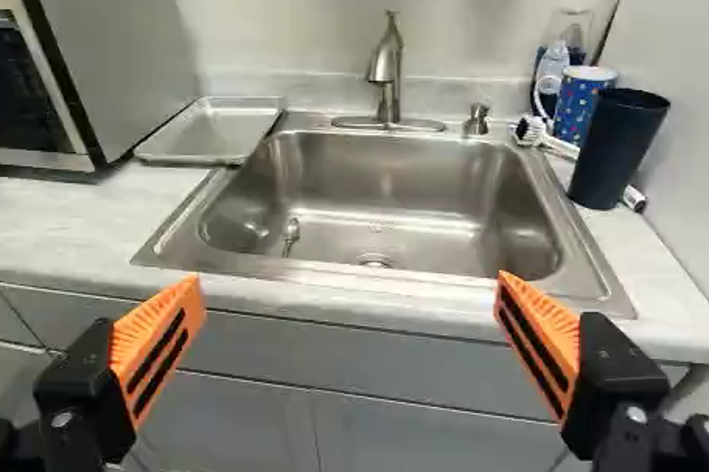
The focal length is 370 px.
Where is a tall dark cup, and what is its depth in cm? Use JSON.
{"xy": [630, 114], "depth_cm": 48.0}
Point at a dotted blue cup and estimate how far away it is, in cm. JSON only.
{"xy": [582, 86], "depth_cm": 67.0}
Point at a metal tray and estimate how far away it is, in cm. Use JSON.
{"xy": [218, 129], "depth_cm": 82.8}
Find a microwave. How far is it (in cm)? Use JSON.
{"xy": [56, 70], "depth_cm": 54.3}
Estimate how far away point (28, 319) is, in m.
0.559
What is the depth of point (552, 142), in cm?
71.2
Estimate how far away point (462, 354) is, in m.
0.453
